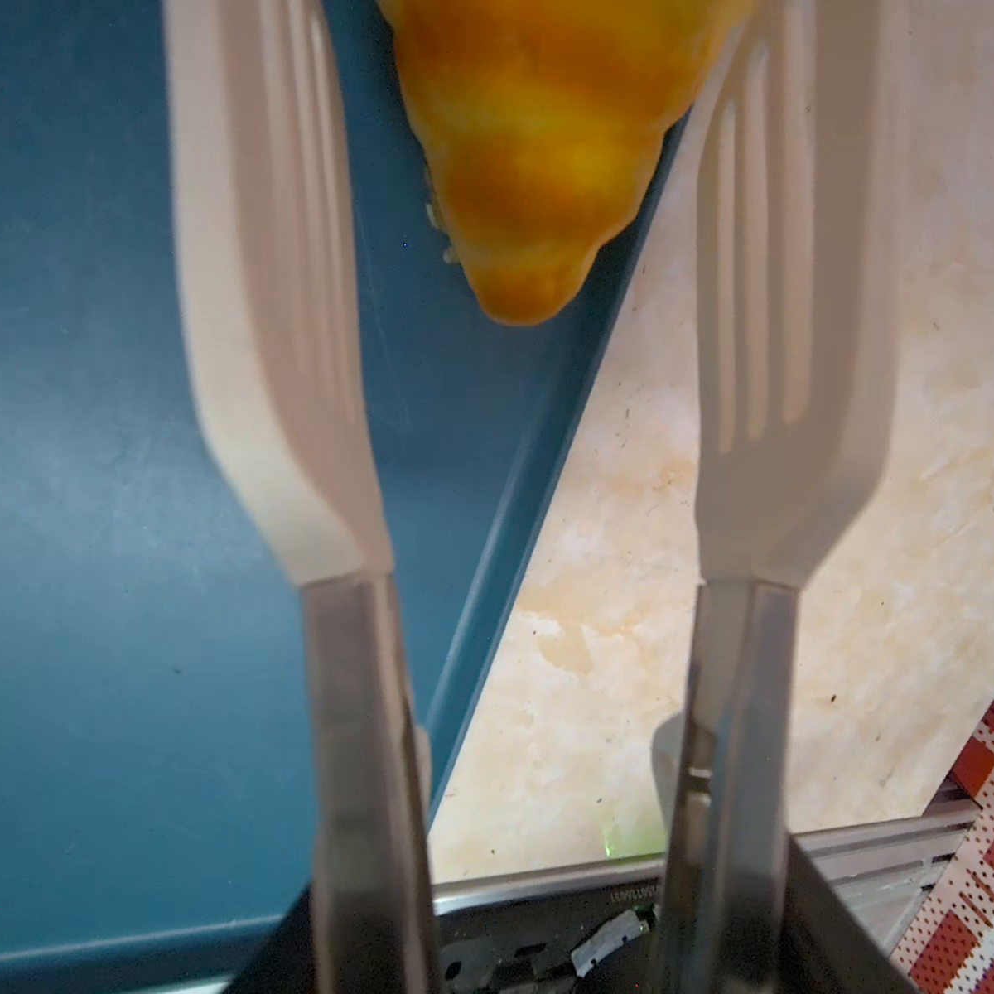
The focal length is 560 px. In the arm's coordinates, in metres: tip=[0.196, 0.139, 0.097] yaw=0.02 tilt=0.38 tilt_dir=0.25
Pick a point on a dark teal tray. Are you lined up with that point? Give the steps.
Dark teal tray: pixel (35, 778)
Spot straight below the gripper: (448, 564)
Error right in the image: about -0.110 m
Error up in the image: about -0.038 m
Image right, in the arm's axes = (cos(yaw), sin(yaw)) = (cos(0.02), sin(0.02)) = (1.000, 0.020)
Image up, in the arm's axes = (-sin(yaw), cos(yaw)) = (-0.020, 1.000)
Move = error right * image right + error up * image up = -0.110 * (1.000, 0.020) + (-0.038) * (-0.020, 1.000) = (-0.109, -0.040) m
Target = tip + move = (0.196, 0.139) + (-0.109, -0.040) = (0.087, 0.099) m
Distance to move = sqrt((-0.109)^2 + (-0.040)^2) = 0.116 m
Lined up (within 0.02 m)? 0.116 >= 0.02, so no
